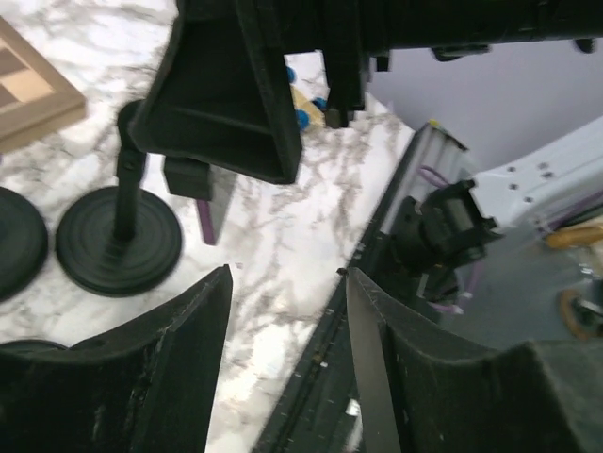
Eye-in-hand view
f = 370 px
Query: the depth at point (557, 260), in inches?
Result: Around 26.8 inches.
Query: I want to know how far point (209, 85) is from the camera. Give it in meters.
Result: Around 0.129 meters.
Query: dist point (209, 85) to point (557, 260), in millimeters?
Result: Around 754 millimeters.
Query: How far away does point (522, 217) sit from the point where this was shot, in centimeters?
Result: Around 36.5 centimeters.
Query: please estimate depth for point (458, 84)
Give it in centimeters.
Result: Around 62.1 centimeters.
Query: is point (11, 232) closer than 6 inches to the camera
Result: Nope.
